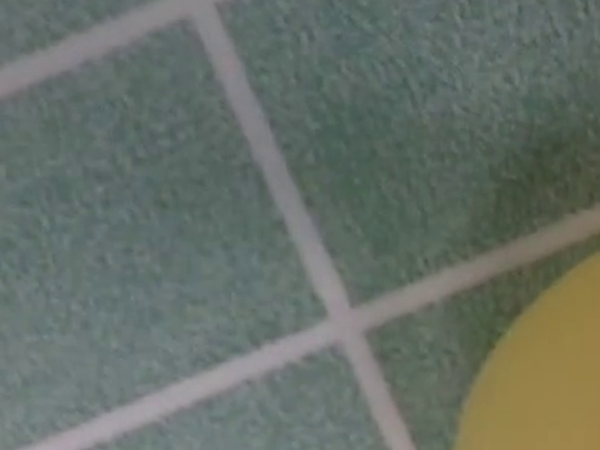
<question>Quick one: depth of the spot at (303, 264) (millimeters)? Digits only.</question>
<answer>150</answer>
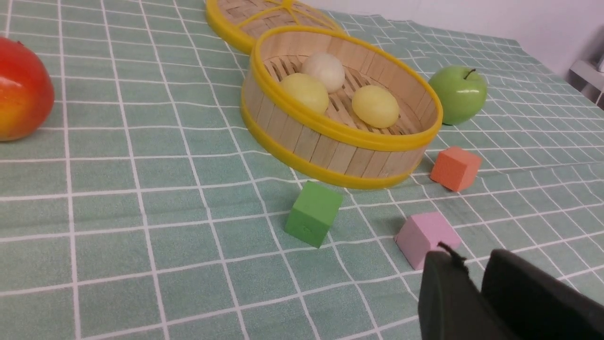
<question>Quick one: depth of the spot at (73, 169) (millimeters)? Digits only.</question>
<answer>329</answer>
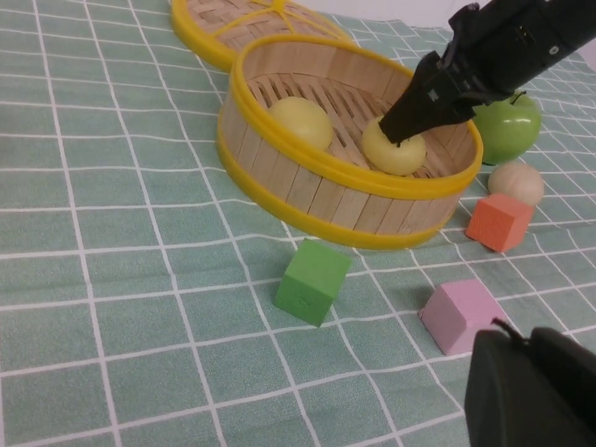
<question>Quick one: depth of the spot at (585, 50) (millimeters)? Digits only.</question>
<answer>1105</answer>
